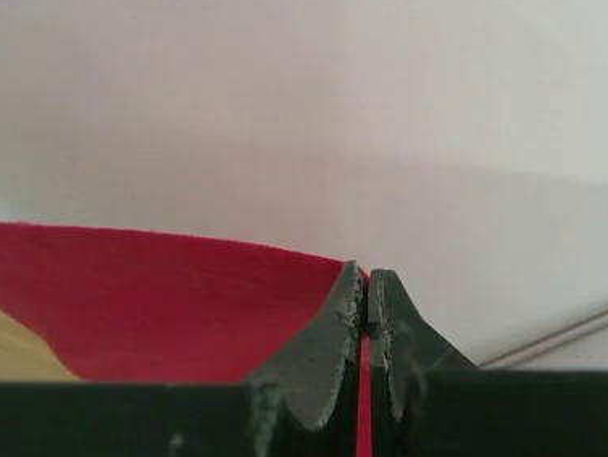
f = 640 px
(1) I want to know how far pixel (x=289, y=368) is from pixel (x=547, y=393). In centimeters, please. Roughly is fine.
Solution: Approximately 6cm
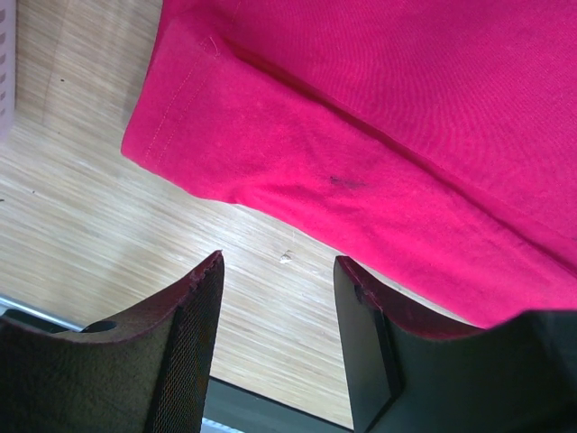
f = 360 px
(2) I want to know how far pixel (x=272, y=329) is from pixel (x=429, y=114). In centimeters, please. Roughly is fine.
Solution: Approximately 23cm
